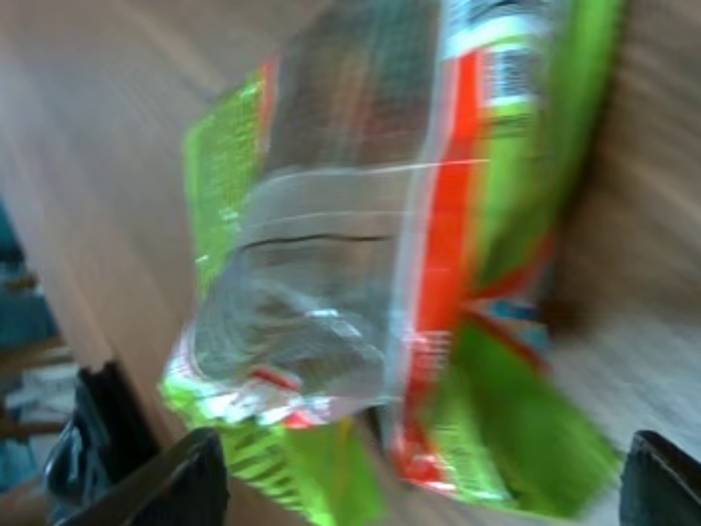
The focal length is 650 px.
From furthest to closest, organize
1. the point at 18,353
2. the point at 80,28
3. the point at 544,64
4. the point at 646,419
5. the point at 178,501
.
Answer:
the point at 18,353 > the point at 80,28 > the point at 646,419 > the point at 544,64 > the point at 178,501

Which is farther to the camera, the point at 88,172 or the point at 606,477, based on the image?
the point at 88,172

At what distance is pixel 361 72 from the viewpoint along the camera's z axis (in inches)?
5.00

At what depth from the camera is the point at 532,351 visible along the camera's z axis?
0.378 ft

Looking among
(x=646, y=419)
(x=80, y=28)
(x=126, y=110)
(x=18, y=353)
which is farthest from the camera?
(x=18, y=353)

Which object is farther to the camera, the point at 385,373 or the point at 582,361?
the point at 582,361

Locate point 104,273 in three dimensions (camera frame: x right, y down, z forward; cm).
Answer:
(-13.7, 0.6, 38.1)

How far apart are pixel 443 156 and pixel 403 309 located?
26 millimetres

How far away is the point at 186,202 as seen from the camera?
286 millimetres

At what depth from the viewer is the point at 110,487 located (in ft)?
1.109

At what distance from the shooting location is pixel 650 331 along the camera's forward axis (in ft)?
0.413

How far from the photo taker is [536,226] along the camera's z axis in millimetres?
116

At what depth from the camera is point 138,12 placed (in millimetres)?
297

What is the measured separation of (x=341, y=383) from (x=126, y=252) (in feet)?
0.852

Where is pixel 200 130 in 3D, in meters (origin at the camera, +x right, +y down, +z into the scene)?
(-0.048, -0.043, 0.212)

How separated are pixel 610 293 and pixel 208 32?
0.187 m

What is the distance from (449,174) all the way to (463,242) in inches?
0.46

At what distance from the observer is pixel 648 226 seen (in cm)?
12.2

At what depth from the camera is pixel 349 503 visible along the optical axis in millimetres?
175

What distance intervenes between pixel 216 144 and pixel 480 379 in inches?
4.81

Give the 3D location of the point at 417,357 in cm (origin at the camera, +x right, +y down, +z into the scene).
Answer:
(1.1, 1.5, 10.1)

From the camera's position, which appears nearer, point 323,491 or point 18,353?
point 323,491
